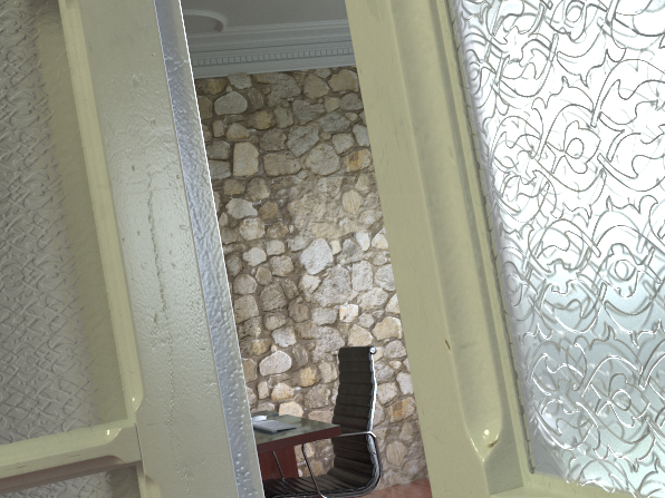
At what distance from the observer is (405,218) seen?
1.21 ft

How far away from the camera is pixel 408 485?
6.33 m

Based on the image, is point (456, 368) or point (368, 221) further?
point (368, 221)

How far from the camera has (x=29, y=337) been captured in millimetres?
863

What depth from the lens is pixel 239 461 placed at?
0.90 meters

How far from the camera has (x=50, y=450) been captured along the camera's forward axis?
85cm

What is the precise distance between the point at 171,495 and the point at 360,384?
147 inches

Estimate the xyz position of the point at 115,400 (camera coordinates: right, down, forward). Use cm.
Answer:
(-19, 13, 88)

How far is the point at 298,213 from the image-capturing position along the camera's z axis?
21.0 feet

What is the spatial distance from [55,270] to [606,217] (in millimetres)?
683

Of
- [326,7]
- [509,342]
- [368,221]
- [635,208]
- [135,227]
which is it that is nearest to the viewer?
[635,208]

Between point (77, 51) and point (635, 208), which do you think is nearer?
point (635, 208)

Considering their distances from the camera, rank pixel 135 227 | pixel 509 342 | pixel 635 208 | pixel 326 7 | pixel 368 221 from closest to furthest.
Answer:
pixel 635 208 → pixel 509 342 → pixel 135 227 → pixel 326 7 → pixel 368 221

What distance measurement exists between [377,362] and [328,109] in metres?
1.70

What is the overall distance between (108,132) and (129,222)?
0.08 metres

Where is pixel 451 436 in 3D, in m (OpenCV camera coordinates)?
(0.04, 0.07, 0.36)

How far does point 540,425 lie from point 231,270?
5.94 m

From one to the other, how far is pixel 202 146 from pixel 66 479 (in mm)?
318

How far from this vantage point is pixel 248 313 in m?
6.23

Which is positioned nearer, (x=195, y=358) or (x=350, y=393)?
(x=195, y=358)

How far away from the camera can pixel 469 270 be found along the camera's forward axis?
346 mm

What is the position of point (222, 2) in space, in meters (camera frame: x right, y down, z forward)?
(-0.61, -1.38, 5.57)

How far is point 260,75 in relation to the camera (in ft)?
21.0
